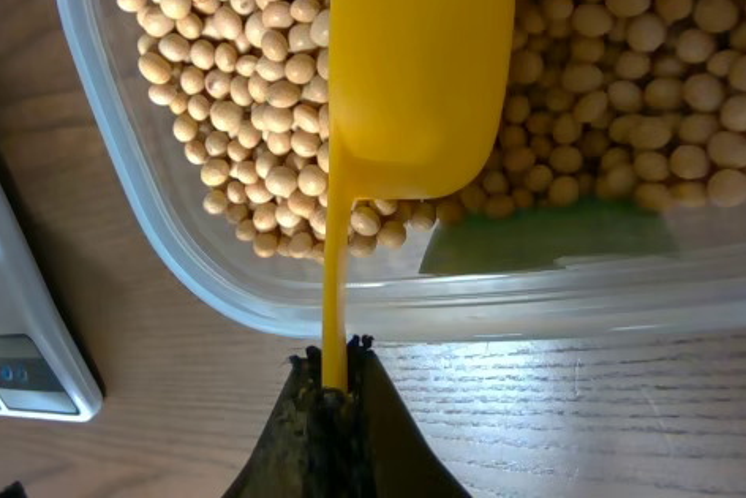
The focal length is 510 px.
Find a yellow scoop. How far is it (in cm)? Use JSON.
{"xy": [422, 8], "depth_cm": 8.2}
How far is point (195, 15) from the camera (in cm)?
11.3
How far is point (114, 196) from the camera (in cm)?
22.9
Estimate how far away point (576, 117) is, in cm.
10.9
